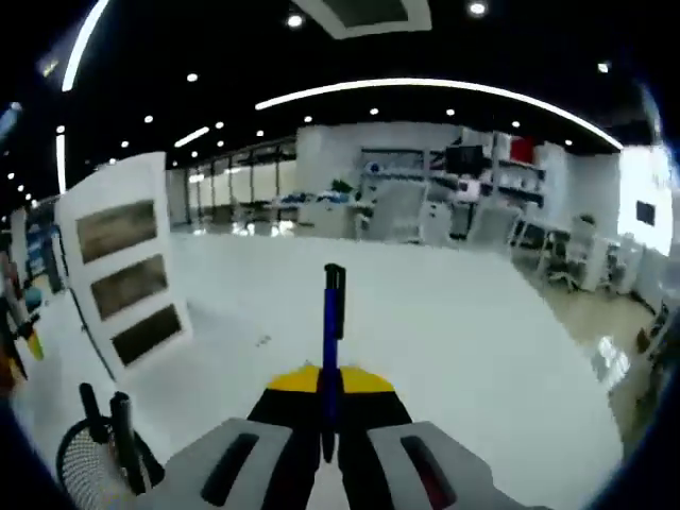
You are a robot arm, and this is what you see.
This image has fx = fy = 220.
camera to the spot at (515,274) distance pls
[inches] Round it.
It's 16 inches away.
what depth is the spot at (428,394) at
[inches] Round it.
Maybe 7 inches.
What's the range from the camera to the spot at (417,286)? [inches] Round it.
Maybe 13 inches.
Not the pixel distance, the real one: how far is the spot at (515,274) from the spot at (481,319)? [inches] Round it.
It's about 10 inches.
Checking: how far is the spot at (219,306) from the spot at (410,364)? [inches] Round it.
~9 inches
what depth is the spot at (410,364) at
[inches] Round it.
Roughly 9 inches from the viewpoint.
